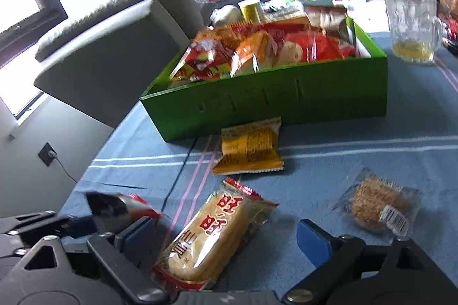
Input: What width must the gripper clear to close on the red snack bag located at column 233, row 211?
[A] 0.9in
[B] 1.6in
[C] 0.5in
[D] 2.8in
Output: [B] 1.6in
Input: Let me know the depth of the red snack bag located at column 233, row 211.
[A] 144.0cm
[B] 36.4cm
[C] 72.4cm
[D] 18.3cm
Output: [D] 18.3cm
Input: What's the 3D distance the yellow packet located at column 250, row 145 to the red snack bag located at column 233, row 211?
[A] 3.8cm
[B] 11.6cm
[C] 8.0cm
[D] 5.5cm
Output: [C] 8.0cm
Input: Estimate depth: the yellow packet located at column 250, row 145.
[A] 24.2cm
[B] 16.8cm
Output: [A] 24.2cm
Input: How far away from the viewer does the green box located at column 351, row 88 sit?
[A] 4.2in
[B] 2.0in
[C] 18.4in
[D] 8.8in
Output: [D] 8.8in
